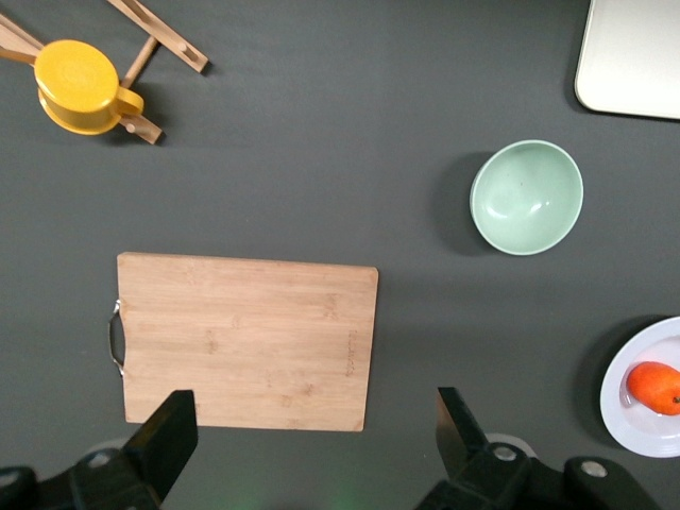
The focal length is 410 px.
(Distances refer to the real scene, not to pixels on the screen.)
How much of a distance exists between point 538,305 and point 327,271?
0.296 m

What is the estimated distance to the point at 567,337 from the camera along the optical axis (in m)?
0.580

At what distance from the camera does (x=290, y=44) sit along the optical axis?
48.2 cm

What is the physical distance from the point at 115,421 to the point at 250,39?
536mm

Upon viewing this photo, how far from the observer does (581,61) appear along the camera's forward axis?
50.1 centimetres

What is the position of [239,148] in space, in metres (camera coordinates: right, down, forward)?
(-0.127, -0.137, 0.504)

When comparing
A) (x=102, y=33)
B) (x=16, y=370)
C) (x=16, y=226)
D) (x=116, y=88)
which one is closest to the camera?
(x=116, y=88)

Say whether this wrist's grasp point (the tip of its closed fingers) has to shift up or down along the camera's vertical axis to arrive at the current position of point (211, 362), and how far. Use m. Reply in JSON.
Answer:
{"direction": "down", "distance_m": 0.076}

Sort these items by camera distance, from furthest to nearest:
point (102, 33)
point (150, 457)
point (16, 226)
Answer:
point (16, 226)
point (102, 33)
point (150, 457)

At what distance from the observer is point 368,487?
61.5 centimetres

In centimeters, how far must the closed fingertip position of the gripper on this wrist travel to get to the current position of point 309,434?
46.7

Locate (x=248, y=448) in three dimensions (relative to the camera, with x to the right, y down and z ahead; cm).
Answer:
(-13.7, 27.3, 59.1)

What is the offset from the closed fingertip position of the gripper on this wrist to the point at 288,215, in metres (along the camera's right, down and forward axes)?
(-0.059, -0.119, 0.360)

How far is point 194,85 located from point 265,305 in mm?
281

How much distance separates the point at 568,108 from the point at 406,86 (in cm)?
20.9

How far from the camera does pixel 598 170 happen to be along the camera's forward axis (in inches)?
21.01

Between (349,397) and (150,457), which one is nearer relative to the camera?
(150,457)

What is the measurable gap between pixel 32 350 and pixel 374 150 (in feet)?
1.712

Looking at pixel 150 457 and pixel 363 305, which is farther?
pixel 363 305

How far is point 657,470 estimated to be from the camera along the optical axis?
63.5 centimetres

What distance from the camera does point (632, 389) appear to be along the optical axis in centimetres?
57.8

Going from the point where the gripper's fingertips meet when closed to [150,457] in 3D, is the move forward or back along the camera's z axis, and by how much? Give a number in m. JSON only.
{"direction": "back", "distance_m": 0.049}

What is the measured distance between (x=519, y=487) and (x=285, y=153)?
467mm

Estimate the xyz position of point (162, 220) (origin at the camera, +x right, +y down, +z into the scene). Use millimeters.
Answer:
(-228, -49, 517)

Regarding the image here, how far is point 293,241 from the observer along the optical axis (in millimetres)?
531

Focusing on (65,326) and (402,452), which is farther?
(402,452)

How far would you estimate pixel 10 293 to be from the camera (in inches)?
20.73
